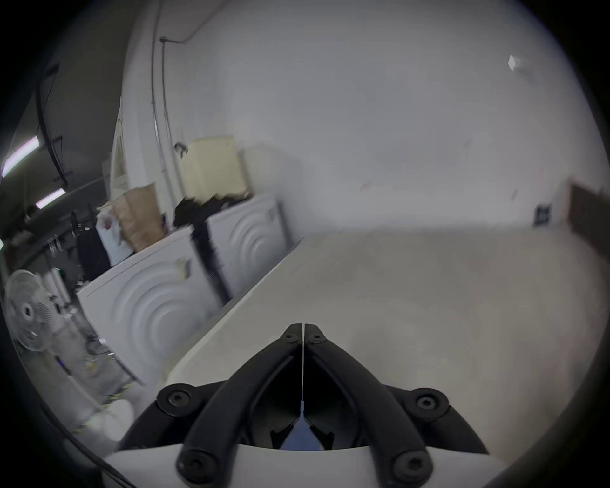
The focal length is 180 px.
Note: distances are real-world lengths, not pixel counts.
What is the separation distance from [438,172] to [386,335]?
904mm

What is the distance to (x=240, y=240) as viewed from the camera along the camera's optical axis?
96.2cm

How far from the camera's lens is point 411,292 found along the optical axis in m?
0.511

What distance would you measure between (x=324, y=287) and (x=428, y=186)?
80.6cm

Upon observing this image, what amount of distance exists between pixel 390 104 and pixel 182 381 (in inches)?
58.05

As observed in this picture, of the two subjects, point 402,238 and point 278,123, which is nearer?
point 402,238

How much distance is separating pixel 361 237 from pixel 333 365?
1012 mm

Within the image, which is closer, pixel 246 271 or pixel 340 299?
pixel 340 299

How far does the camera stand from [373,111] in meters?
0.788

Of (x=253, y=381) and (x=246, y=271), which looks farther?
(x=246, y=271)

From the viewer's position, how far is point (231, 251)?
902 mm

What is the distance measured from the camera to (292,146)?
1096mm

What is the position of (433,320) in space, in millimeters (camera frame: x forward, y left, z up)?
(383, -349, -204)

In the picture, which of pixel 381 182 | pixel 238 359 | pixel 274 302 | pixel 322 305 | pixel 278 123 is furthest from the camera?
pixel 278 123

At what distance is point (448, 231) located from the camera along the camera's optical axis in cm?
85.9

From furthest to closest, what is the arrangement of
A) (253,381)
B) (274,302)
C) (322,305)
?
(274,302)
(322,305)
(253,381)

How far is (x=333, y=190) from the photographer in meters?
1.111

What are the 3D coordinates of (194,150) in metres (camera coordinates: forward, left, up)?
(0.885, 0.684, 0.583)

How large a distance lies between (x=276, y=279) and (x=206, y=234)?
15.52 inches

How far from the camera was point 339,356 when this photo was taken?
7.1 cm

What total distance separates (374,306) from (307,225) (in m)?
0.889

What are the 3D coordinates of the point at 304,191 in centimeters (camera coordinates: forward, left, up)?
(120.6, 0.7, 36.6)

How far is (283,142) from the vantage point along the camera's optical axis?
111.0 cm
